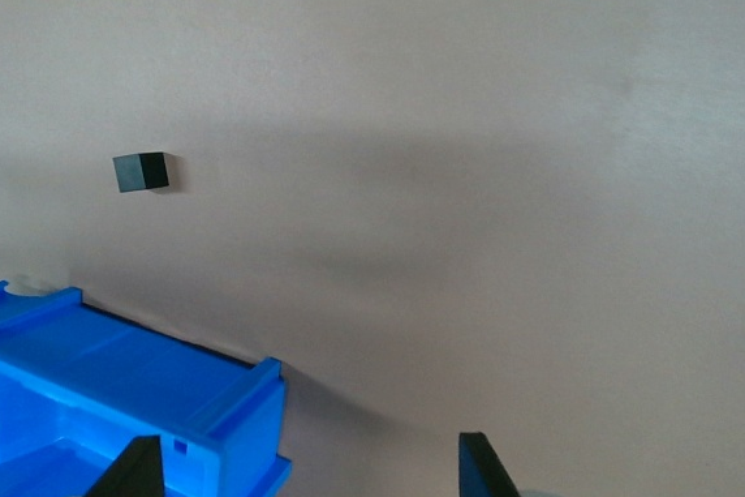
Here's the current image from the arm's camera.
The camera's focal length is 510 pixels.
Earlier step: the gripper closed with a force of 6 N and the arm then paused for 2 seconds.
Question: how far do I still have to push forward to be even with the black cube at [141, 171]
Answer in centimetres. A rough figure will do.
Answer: around 33 cm

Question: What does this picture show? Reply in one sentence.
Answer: A small dark cube sits on a plain greyish surface near a blue plastic bin, with the dark tips of a gripper at the bottom edge.

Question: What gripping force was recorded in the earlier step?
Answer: 6 N

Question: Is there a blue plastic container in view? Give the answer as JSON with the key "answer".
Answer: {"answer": "yes"}

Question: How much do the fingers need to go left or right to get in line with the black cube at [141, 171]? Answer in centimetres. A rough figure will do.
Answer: left 18 cm

